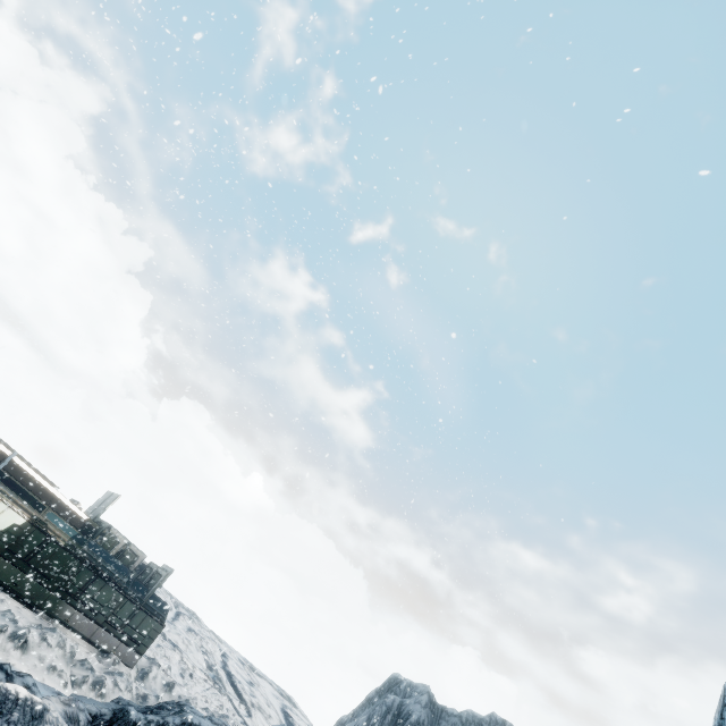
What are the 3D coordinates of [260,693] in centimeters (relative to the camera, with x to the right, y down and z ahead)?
(-1270, 4091, 4491)

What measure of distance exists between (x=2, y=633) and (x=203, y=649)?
32518 mm

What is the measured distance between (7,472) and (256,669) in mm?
53071

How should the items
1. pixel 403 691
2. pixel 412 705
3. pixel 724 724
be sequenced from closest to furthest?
pixel 724 724, pixel 412 705, pixel 403 691

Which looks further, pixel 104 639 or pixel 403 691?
pixel 403 691

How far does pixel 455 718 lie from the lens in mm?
29469

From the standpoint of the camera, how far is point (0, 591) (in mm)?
19031

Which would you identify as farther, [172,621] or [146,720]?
[172,621]

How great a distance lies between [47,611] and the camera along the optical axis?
20.3 metres

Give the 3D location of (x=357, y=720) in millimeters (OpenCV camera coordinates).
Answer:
(-439, 30764, 31203)

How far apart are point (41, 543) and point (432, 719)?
3149 cm

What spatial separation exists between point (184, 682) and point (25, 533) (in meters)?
19.2

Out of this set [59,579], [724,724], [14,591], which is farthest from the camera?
[59,579]

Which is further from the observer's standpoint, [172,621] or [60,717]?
[172,621]

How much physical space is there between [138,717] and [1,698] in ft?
23.3

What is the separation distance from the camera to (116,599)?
74.4ft

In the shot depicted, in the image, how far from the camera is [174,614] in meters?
43.7

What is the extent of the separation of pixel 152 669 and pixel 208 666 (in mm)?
16149

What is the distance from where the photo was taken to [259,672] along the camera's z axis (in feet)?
182

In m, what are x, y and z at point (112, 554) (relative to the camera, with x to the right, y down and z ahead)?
(-16.84, 12.87, 24.44)

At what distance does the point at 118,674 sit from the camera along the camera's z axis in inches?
801

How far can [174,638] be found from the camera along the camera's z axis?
36.3 m

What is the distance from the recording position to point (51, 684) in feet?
53.6
